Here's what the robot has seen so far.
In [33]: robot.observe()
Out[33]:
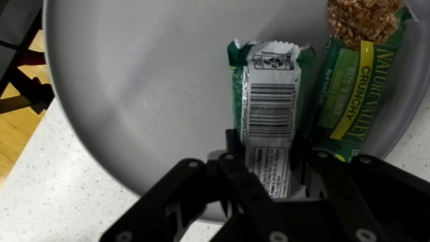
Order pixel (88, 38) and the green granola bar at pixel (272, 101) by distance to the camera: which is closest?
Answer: green granola bar at pixel (272, 101)
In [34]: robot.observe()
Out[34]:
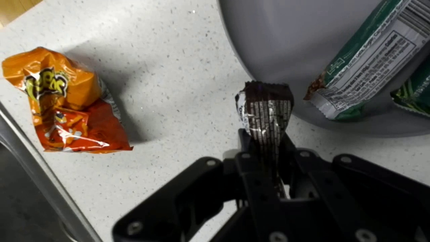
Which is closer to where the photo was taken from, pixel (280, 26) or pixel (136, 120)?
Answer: pixel (280, 26)
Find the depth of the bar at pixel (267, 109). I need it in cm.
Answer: 14.7
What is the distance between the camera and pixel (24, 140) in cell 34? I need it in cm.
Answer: 31.7
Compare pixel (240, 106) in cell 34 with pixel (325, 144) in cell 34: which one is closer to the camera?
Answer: pixel (240, 106) in cell 34
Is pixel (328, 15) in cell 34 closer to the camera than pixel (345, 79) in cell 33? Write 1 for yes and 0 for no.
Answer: 0
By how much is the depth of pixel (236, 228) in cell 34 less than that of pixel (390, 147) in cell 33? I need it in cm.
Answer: 9.8
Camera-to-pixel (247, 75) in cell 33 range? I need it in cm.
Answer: 13.7
